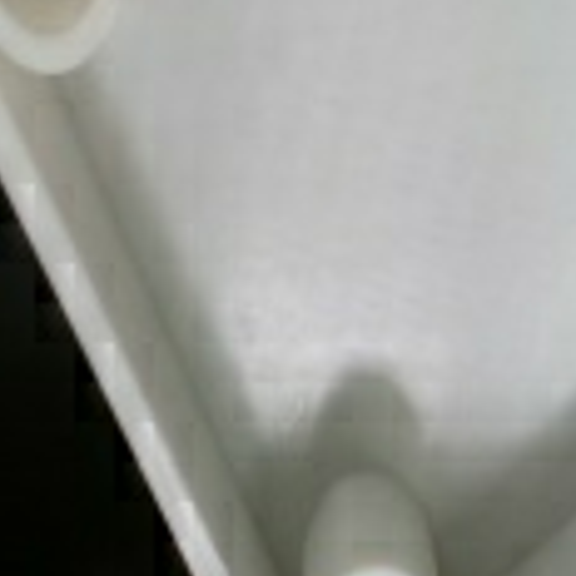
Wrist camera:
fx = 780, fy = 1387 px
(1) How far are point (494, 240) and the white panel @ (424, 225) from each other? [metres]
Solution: I get 0.016 metres.
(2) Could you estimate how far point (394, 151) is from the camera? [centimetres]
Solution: It's roughly 17.5 centimetres from the lens.
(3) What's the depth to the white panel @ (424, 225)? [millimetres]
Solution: The camera is 179 millimetres from the white panel @ (424, 225).
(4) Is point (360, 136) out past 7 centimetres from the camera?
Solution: Yes.
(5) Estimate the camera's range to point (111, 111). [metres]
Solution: Roughly 0.174 metres.
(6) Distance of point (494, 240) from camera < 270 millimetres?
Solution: Yes.
